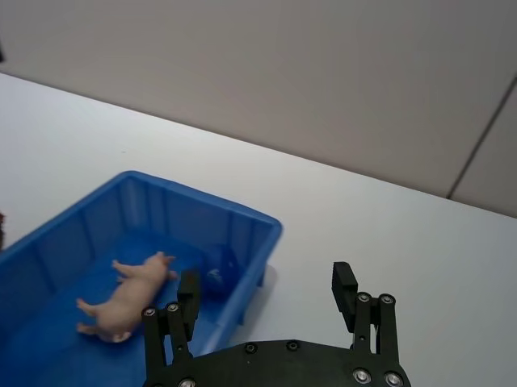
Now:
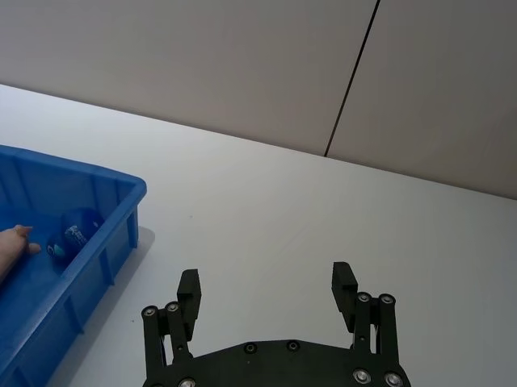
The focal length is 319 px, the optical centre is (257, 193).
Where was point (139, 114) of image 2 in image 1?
[253, 143]
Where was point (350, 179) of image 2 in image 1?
[483, 229]
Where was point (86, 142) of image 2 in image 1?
[209, 170]
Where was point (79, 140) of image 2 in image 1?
[203, 168]
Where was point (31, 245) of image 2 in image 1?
[170, 273]
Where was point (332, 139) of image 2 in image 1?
[460, 181]
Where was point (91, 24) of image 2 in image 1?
[222, 60]
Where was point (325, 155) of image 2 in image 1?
[449, 197]
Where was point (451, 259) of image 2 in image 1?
out of view
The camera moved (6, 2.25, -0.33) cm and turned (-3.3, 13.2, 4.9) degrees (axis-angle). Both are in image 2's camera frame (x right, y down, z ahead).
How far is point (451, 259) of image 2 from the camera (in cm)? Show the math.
In image 1: out of view, so can't triangulate
Estimated depth ≈ 40.2 cm
